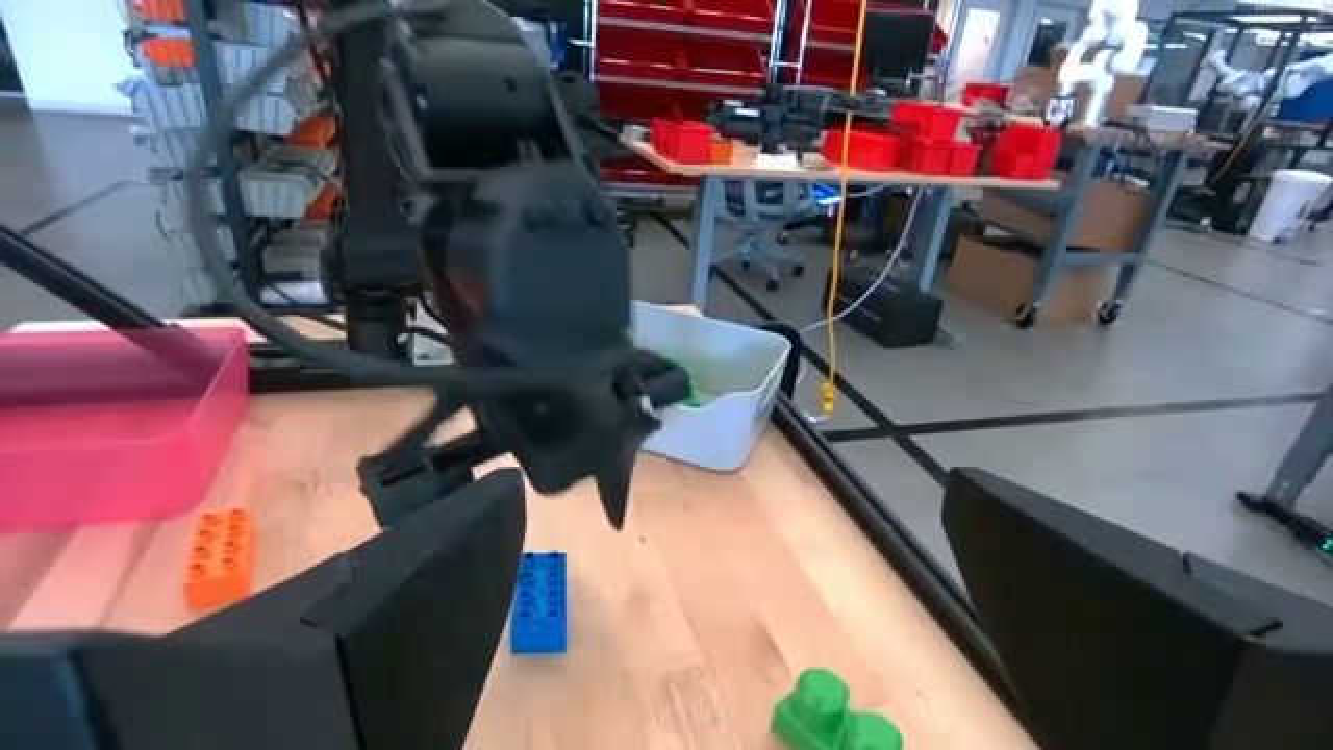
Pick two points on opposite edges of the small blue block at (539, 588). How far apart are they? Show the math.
Actual size ≈ 6.3 cm
Edges: (539, 553), (539, 653)
Apparent size = 653 - 553 = 100 px
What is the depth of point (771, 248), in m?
3.717
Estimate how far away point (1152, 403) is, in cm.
275.2
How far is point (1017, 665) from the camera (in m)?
0.087
